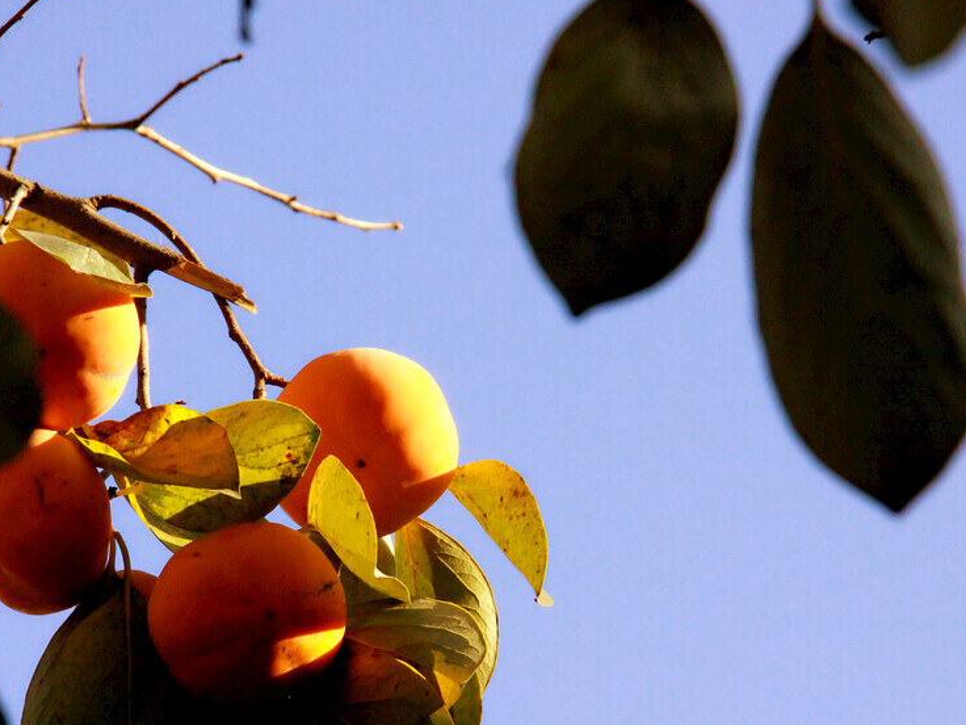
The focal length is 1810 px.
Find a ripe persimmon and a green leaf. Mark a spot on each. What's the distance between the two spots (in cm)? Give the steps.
Ripe persimmon: pixel (247, 612), depth: about 65.5 cm
Green leaf: pixel (860, 277), depth: about 39.7 cm
Difference in the image plane: about 18.6 cm
Depth difference = 65.5 - 39.7 = 25.8 cm
Total distance = sqrt(difference in the image plane^2 + depth difference^2) = sqrt(18.6^2 + 25.8^2) = 31.8 cm
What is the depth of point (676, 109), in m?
0.409
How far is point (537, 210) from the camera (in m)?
0.412
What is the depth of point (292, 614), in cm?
66.4
